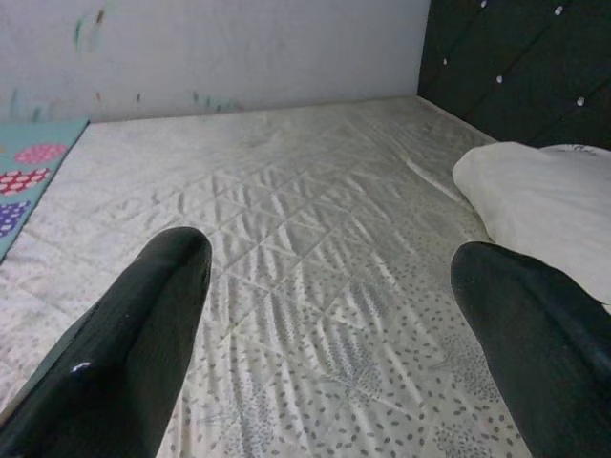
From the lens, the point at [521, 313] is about 3.0 inches away.
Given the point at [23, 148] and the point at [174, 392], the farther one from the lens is the point at [23, 148].
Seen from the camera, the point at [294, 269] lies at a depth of 27.2 inches.
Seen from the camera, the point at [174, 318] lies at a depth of 3.1 inches.
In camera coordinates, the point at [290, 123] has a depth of 50.7 inches.
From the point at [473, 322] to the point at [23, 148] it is 52.2 inches.
